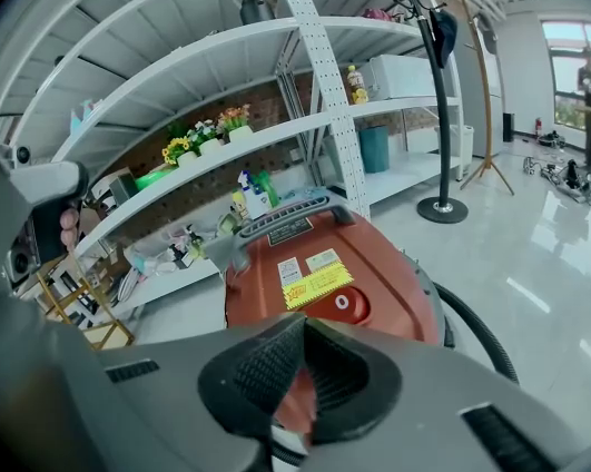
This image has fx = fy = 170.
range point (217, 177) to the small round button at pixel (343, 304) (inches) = 51.4
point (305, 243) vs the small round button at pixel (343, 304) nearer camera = small round button at pixel (343, 304)
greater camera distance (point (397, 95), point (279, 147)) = point (279, 147)
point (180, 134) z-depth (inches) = 29.9
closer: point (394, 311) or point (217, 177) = point (394, 311)
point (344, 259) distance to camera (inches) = 6.1
